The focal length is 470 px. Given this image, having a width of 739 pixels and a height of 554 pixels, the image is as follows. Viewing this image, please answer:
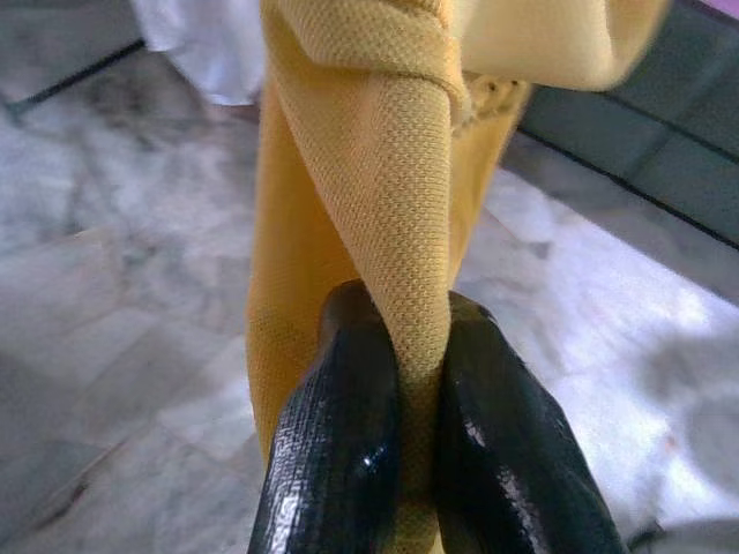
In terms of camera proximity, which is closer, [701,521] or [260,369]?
[260,369]

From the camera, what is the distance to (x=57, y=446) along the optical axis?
776mm

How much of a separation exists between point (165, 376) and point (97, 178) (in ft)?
1.51

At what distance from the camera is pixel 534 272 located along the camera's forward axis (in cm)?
94.7

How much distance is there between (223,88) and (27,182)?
0.45 metres

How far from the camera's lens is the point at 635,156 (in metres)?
0.95

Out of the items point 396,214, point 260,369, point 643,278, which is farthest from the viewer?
point 643,278

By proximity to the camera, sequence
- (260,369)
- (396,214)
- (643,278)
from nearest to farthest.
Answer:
(396,214) < (260,369) < (643,278)

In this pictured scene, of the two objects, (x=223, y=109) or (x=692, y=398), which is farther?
(x=223, y=109)

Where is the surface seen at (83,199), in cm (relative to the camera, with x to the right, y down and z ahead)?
(-58.3, -15.7, 93.8)

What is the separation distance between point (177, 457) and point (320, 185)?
32.06 inches

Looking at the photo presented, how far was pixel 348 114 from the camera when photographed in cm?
7.0

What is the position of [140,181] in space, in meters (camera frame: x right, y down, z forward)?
(-0.484, -0.198, 0.969)

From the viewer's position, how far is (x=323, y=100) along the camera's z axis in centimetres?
7.2

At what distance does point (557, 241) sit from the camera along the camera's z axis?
3.246 feet

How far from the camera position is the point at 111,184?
0.96 metres

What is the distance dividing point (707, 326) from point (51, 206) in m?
1.33

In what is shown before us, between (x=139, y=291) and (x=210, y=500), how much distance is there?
39.2cm

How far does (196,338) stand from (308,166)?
2.704 feet

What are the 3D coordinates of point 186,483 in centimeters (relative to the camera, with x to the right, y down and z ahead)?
(-29.7, 32.9, 74.2)

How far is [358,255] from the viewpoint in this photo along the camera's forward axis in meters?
0.07

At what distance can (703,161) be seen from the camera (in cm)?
86.0

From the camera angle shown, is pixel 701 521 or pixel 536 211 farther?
pixel 536 211
